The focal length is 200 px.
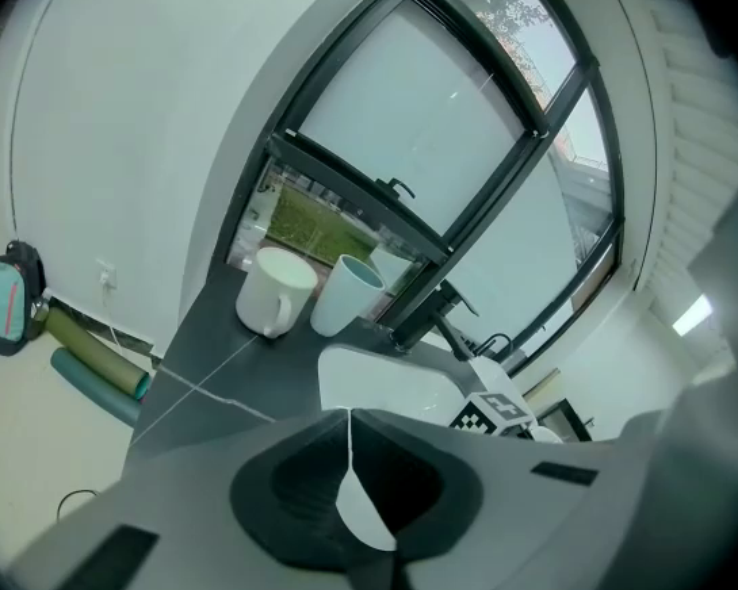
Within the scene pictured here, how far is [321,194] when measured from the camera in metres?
0.81

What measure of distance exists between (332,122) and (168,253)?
722mm

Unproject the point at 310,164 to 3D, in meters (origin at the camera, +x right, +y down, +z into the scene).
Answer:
(-0.205, -0.483, 0.664)

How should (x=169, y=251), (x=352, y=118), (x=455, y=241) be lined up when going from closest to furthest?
(x=169, y=251), (x=352, y=118), (x=455, y=241)

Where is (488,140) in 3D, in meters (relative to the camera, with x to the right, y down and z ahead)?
(0.614, -0.792, 0.835)

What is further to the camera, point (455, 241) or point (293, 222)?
point (455, 241)

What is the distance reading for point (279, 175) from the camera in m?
0.71

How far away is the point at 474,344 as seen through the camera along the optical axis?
1.78 metres

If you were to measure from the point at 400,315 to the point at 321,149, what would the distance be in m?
0.99

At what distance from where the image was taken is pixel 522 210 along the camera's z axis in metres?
1.15

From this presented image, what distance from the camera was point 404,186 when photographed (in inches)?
34.26

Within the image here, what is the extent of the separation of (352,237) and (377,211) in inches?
7.32

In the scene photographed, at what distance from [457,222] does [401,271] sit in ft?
1.36

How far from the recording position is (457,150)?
33.19 inches

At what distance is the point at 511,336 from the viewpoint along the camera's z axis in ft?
7.05

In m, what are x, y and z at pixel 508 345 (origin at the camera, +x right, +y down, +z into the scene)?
(1.750, 0.611, 2.261)

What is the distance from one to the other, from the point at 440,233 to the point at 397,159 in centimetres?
46.5

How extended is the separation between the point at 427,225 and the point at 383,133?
0.48 meters

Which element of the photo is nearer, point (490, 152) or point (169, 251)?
point (169, 251)

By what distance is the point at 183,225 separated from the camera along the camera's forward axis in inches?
13.65

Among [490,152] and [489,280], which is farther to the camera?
[489,280]

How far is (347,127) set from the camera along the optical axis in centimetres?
67.9

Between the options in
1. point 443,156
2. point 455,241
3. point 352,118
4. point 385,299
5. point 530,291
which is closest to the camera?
point 352,118
